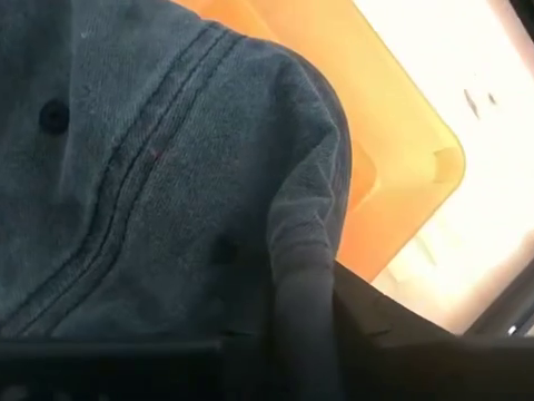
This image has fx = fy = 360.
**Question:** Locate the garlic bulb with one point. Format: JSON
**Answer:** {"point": null}

